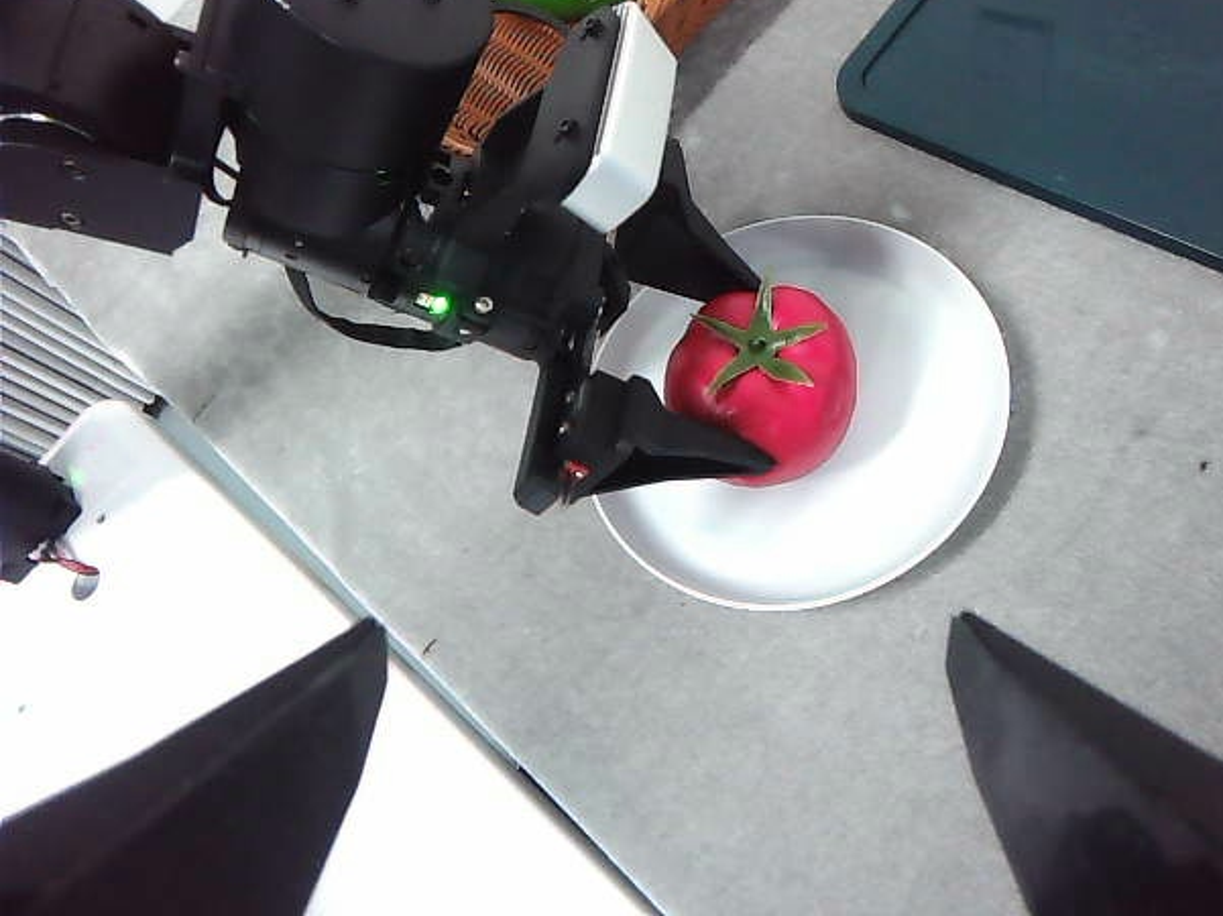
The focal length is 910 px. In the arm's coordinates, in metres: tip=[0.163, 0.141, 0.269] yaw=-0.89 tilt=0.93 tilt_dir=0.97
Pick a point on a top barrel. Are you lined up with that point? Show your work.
Top barrel: at (357, 43)
Going straight down, the gripper lands at: (913, 827)
Error right in the image ≈ -0.075 m
Error up in the image ≈ 0.143 m
Image right, in the arm's axes = (cos(yaw), sin(yaw)) = (cos(-0.89), sin(-0.89)) = (0.629, -0.777)
Image up, in the arm's axes = (-sin(yaw), cos(yaw)) = (0.777, 0.629)
Move = error right · image right + error up · image up = -0.075 · (0.629, -0.777) + 0.143 · (0.777, 0.629) = (0.064, 0.148) m
Goal = tip + move = (0.163, 0.141) + (0.064, 0.148) = (0.227, 0.289) m
Length of the move = √(0.064² + 0.148²) = 0.161 m
Lined up (within 0.02 m)? 0.161 ≥ 0.02, so no
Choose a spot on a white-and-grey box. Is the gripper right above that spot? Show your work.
White-and-grey box: at (184, 632)
Going straight down, the gripper lands at: (913, 827)
Error right in the image ≈ -0.350 m
Error up in the image ≈ 0.099 m
Image right, in the arm's axes = (cos(yaw), sin(yaw)) = (cos(-0.89), sin(-0.89)) = (0.629, -0.777)
Image up, in the arm's axes = (-sin(yaw), cos(yaw)) = (0.777, 0.629)
Move = error right · image right + error up · image up = -0.350 · (0.629, -0.777) + 0.099 · (0.777, 0.629) = (-0.143, 0.334) m
Goal = tip + move = (0.163, 0.141) + (-0.143, 0.334) = (0.020, 0.475) m
Length of the move = √((-0.143)² + 0.334²) = 0.363 m
Lined up (within 0.02 m)? 0.363 ≥ 0.02, so no
